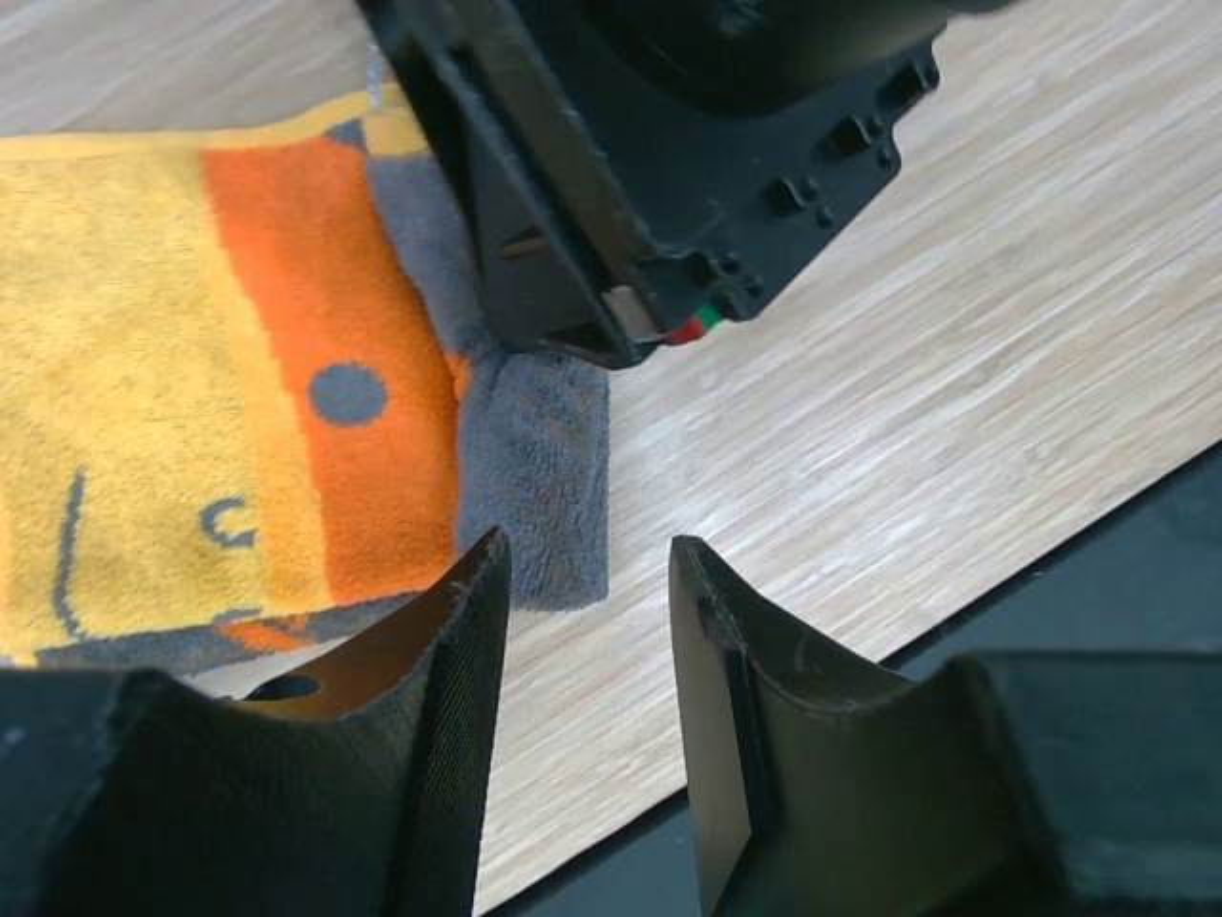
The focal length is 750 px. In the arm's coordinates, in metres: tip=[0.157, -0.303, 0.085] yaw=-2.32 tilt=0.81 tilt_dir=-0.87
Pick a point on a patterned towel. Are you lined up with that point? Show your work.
Patterned towel: at (264, 411)
Where the gripper would land if it went straight down: (576, 519)
Error right in the picture ≈ -0.083 m
Error up in the picture ≈ 0.028 m
Picture right, in the arm's axes = (cos(yaw), sin(yaw)) = (cos(-2.32), sin(-2.32)) = (-0.681, -0.732)
Picture up, in the arm's axes = (-sin(yaw), cos(yaw)) = (0.732, -0.681)
Move = error right × picture right + error up × picture up = -0.083 × (-0.681, -0.732) + 0.028 × (0.732, -0.681) = (0.077, 0.042) m
New position = tip + move = (0.157, -0.303) + (0.077, 0.042) = (0.234, -0.261) m
Length of the move = √(0.077² + 0.042²) = 0.088 m
Lined up (within 0.02 m)? 0.088 ≥ 0.02, so no
